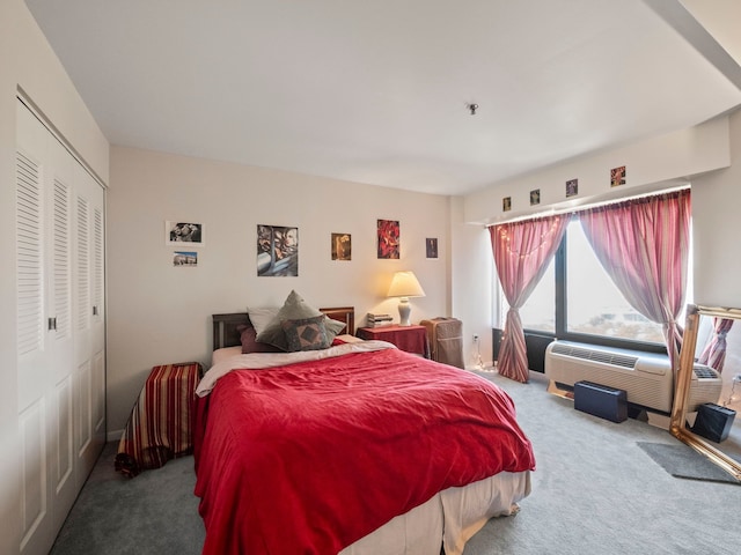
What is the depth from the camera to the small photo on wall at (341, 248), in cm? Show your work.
Edge pixels: (341, 232), (341, 261)
Real size parallel to the image plane ≈ 34.5 cm
Size in pixels = 261 - 232 = 29 px
Focal length ≈ 330 px
Distance from the camera = focal length * real size / size in pixels = 330 * 34.5 / 29 = 392.6 cm
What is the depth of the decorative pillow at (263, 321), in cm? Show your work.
Edge pixels: (246, 310), (279, 310)
Real size parallel to the image plane ≈ 32.3 cm
Size in pixels = 279 - 246 = 33 px
Distance from the camera = focal length * real size / size in pixels = 330 * 32.3 / 33 = 323.0 cm
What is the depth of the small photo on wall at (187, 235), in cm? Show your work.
Edge pixels: (165, 233), (203, 233)
Real size parallel to the image plane ≈ 36.9 cm
Size in pixels = 203 - 165 = 38 px
Distance from the camera = focal length * real size / size in pixels = 330 * 36.9 / 38 = 320.4 cm
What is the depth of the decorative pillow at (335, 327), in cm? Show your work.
Edge pixels: (329, 317), (329, 343)
Real size parallel to the image plane ≈ 27.5 cm
Size in pixels = 343 - 317 = 26 px
Distance from the camera = focal length * real size / size in pixels = 330 * 27.5 / 26 = 349.0 cm
